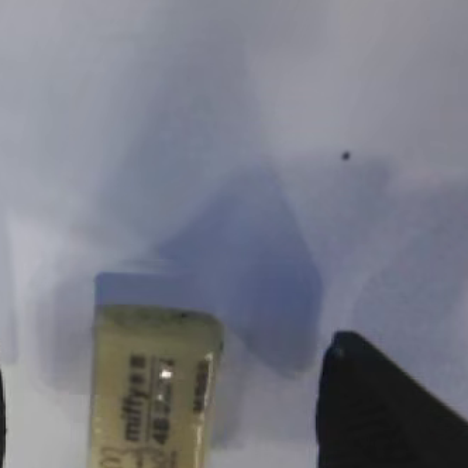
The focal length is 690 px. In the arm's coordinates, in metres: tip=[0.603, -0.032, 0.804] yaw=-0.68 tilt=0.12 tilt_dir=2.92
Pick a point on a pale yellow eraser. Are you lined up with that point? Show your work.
Pale yellow eraser: pixel (152, 395)
Spot straight below the gripper: (155, 354)
Error right in the image: about 0.000 m
Error up in the image: about -0.005 m
Image right, in the arm's axes = (cos(yaw), sin(yaw)) = (cos(-0.68), sin(-0.68)) = (0.778, -0.629)
Image up, in the arm's axes = (-sin(yaw), cos(yaw)) = (0.629, 0.778)
Move = error right * image right + error up * image up = 0.000 * (0.778, -0.629) + (-0.005) * (0.629, 0.778) = (-0.003, -0.004) m
Goal = tip + move = (0.603, -0.032) + (-0.003, -0.004) = (0.600, -0.036) m
Length of the move = sqrt((-0.003)^2 + (-0.004)^2) = 0.005 m
Lined up (within 0.02 m)? 0.005 < 0.02, so yes
